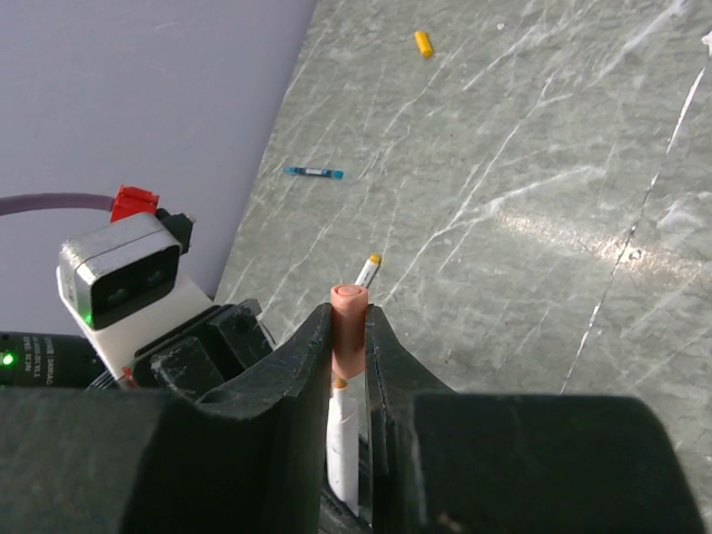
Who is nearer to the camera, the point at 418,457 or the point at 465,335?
the point at 418,457
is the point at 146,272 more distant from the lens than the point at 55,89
nope
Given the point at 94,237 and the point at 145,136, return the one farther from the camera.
the point at 145,136
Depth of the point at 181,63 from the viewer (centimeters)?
approximately 57.5 cm
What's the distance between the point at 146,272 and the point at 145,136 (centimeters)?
approximately 46.3 cm
